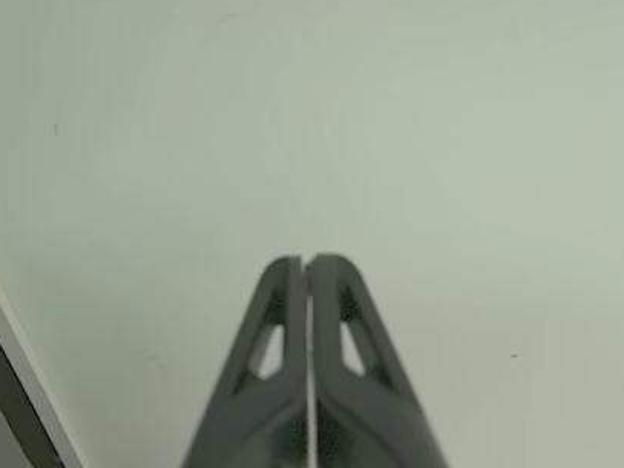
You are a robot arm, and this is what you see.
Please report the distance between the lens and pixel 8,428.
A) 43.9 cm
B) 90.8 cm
B)
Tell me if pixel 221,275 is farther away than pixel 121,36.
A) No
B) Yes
B)
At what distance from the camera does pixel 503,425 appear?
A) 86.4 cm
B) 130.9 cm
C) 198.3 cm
A)
